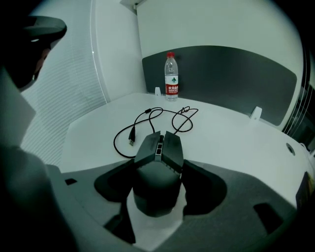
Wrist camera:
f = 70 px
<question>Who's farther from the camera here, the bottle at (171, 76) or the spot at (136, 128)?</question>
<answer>The bottle at (171, 76).</answer>
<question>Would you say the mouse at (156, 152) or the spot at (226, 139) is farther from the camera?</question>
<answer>The spot at (226, 139).</answer>
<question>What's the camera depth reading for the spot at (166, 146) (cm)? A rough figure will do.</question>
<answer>10 cm.</answer>
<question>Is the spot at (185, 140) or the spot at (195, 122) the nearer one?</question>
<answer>The spot at (185, 140).</answer>
